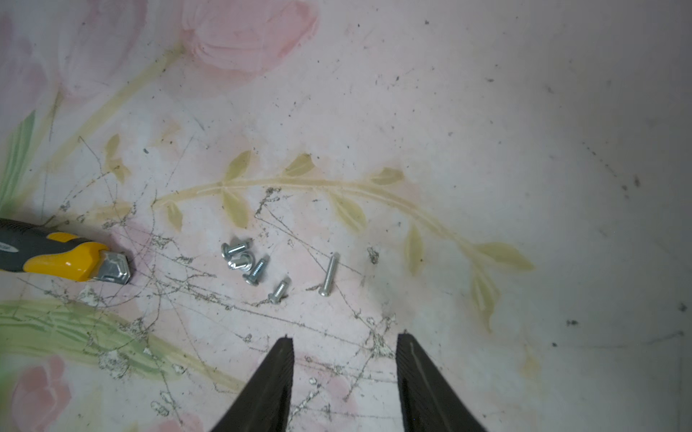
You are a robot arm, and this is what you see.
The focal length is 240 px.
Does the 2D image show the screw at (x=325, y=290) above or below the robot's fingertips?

above

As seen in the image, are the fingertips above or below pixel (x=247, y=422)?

above

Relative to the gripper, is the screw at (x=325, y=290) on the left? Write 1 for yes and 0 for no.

1

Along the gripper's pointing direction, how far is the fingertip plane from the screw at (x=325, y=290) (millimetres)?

51 mm

